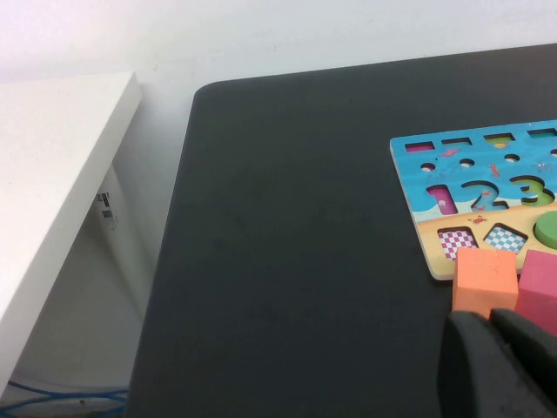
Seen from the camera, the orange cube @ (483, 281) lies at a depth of 325 mm.
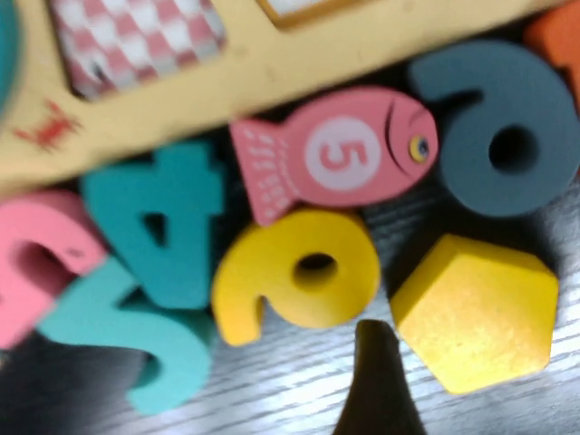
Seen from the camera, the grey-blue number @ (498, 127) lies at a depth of 110 mm.
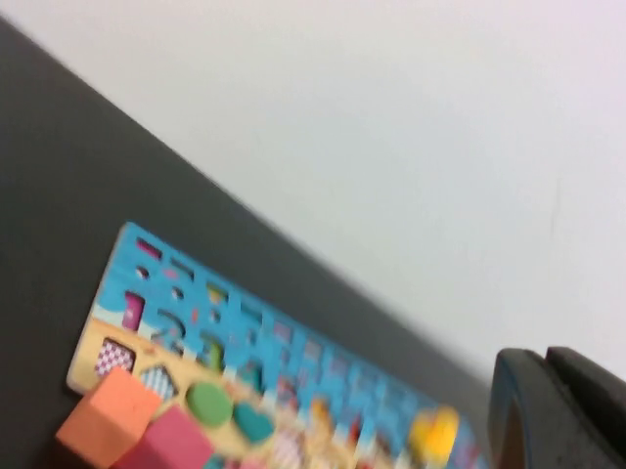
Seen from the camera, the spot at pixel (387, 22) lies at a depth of 616 mm.
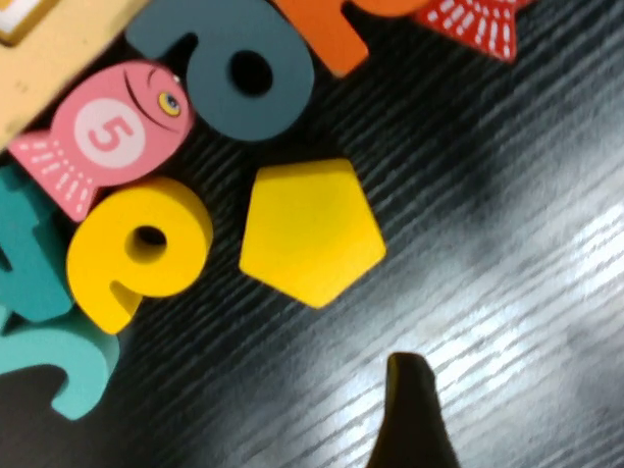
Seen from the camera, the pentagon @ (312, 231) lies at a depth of 149 mm.
